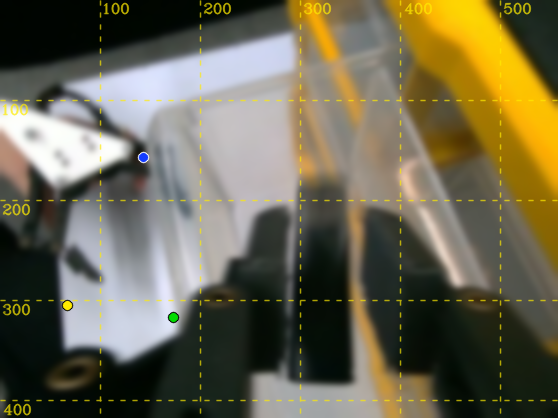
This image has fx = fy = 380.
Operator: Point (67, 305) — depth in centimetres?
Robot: Around 39.4 cm
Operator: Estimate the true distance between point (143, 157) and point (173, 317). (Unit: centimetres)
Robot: Around 16.2 cm
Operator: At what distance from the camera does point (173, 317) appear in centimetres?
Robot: Around 38.6 cm
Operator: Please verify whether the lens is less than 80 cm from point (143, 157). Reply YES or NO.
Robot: YES
